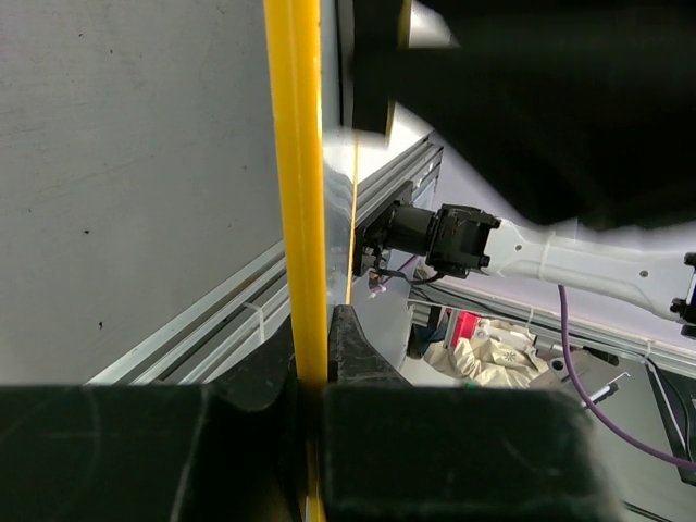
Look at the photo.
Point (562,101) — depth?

The camera is 91 mm from point (562,101).

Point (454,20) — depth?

The camera is 104 mm from point (454,20).

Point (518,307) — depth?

The camera is 848 mm from point (518,307).

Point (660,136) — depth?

The camera is 88 mm from point (660,136).

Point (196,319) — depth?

The camera is 270 mm from point (196,319).

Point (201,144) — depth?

The camera is 229 mm from point (201,144).

